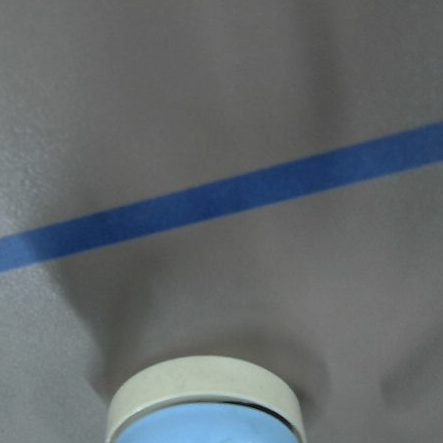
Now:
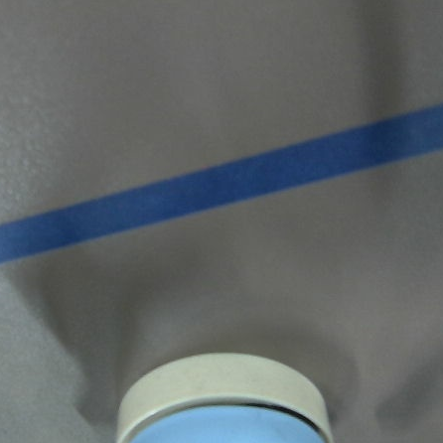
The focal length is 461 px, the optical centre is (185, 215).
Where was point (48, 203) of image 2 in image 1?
[46, 218]
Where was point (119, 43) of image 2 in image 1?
[110, 83]
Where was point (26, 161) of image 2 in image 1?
[27, 182]
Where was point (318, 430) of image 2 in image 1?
[291, 427]
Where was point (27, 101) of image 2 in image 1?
[29, 131]
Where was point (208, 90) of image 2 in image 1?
[186, 123]
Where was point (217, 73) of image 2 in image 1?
[193, 109]
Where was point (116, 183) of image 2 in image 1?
[107, 201]
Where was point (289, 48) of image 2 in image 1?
[255, 88]
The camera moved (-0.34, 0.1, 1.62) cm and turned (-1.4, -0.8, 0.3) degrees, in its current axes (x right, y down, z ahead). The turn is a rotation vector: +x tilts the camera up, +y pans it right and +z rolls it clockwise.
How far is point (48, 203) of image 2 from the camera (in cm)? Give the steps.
Match in image 1: (46, 218)
Lens distortion: small
Corrected for the turn = (46, 218) rotated by (1.4, 0.8, -0.3) degrees = (53, 207)
Parallax in x = 53 - 48 = 5 px, too small to triangulate
Depth ~ 11.9 cm
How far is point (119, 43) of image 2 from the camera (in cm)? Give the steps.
Match in image 1: (110, 83)
Lens distortion: small
Corrected for the turn = (110, 83) rotated by (1.4, 0.8, -0.3) degrees = (115, 71)
Parallax in y = 71 - 43 = 28 px
Pixels from centre = 71 - 215 = -144 px
Depth = (focal length * move down - pixels from centre * move ahead) / parallax = (461 * 0.1 - (-144) * 1.62) / 28 = (46.1 - (-233.28)) / 28 = 279.38 / 28 = 10.0 cm
